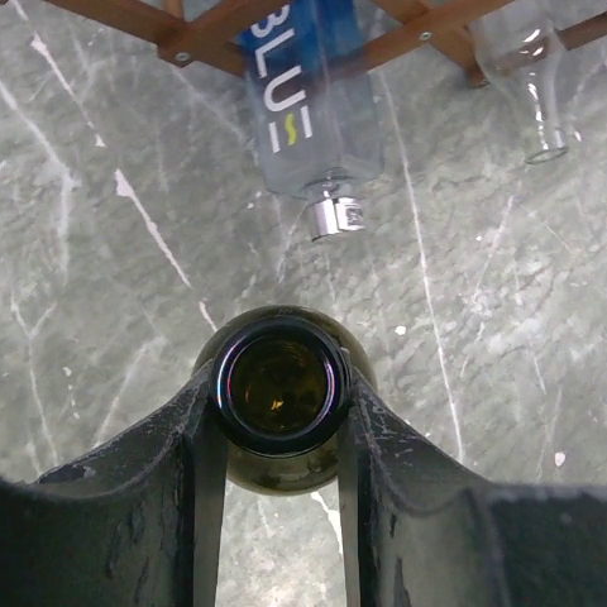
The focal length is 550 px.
Prompt: How far should the end effector advance along its axis to be level with the rack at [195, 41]?
(1) 236 millimetres
(2) 124 millimetres
Response: (1) 236 millimetres

Prompt: What is the distance that the fingertips are from the bottle at [302, 47]?
(1) 143 millimetres
(2) 392 millimetres
(3) 237 millimetres
Response: (3) 237 millimetres

Prompt: does the gripper's pointing line pass within 40 millimetres of the rack
(1) Yes
(2) No
Response: (2) No

